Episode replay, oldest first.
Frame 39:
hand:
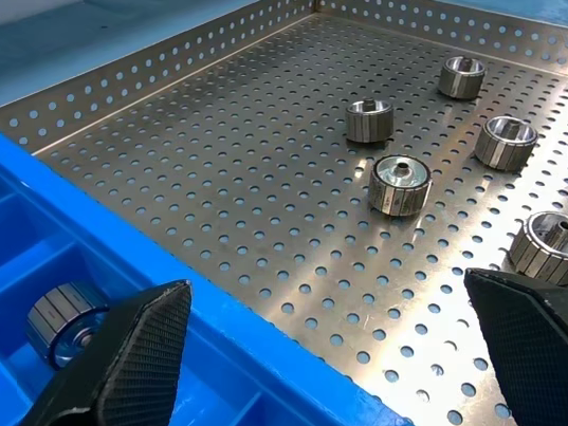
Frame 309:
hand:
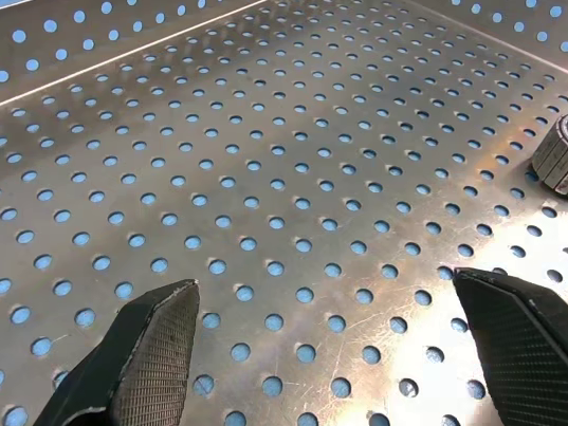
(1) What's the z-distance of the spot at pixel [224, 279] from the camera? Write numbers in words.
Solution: six inches
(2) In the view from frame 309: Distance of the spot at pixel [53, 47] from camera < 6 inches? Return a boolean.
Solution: false
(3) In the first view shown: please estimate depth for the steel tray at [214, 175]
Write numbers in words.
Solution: twelve inches
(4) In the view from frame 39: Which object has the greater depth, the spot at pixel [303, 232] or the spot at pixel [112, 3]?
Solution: the spot at pixel [112, 3]
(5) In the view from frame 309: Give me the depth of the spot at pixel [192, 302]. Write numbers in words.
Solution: four inches
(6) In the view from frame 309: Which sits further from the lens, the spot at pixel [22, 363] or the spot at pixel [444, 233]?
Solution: the spot at pixel [444, 233]
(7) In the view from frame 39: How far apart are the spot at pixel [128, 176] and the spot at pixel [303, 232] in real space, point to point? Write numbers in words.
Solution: six inches
